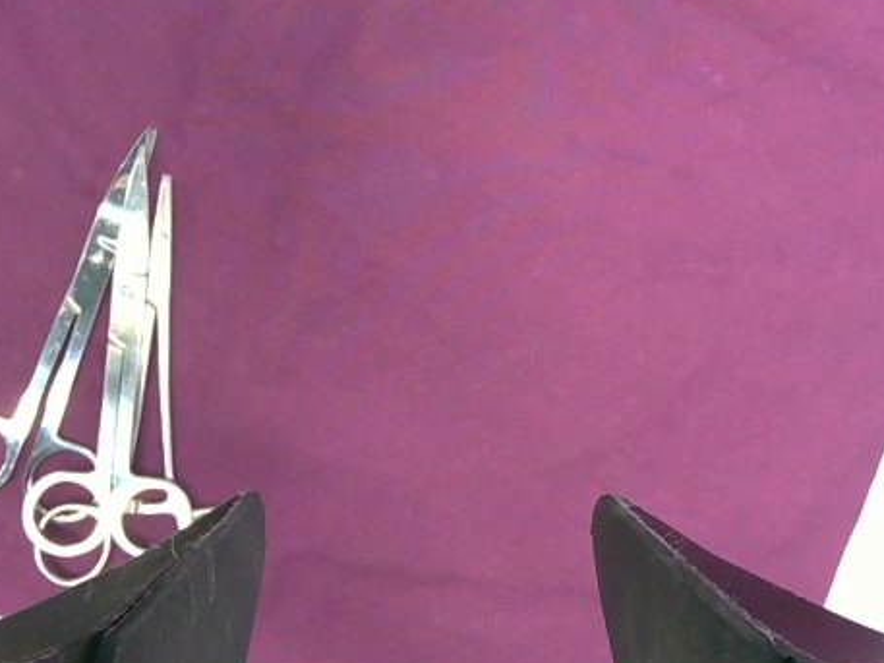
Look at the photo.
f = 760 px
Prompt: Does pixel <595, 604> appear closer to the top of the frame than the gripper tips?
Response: no

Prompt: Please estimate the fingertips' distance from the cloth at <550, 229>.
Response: 16.2 cm

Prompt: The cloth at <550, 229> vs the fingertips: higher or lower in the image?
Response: higher

